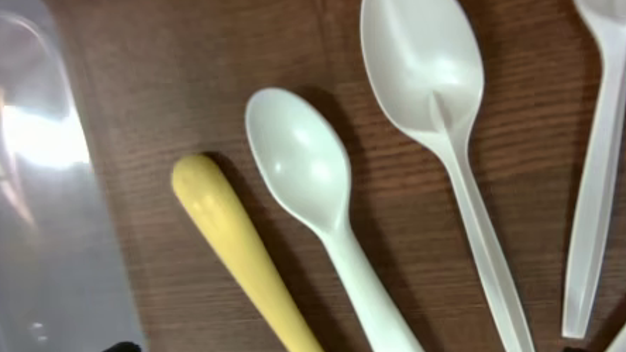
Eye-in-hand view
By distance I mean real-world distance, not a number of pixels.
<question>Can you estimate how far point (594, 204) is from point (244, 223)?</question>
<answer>13.1 centimetres</answer>
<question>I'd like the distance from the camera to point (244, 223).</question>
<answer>18.5 centimetres</answer>
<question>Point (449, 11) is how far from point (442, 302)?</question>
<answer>10.7 centimetres</answer>
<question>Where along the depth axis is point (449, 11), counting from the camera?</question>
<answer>15.4 centimetres</answer>
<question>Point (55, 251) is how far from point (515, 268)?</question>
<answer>20.1 centimetres</answer>
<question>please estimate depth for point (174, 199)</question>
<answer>19.8 centimetres</answer>
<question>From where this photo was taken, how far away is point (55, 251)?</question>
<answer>21.8 centimetres</answer>
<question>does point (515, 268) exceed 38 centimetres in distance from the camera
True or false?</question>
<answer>False</answer>
